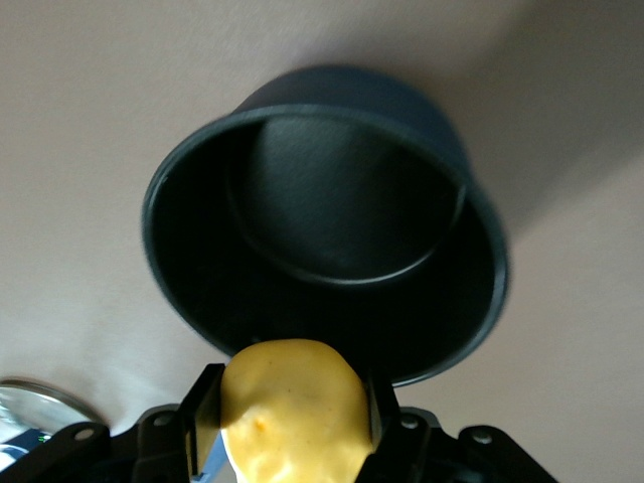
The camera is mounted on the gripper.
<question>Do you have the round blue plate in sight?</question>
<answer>no</answer>
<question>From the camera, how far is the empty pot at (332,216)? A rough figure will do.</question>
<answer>23 cm</answer>
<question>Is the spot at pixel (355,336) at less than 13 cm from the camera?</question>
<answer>no</answer>
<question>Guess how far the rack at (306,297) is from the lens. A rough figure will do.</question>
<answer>not in view</answer>
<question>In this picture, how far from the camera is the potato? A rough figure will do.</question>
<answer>13 cm</answer>
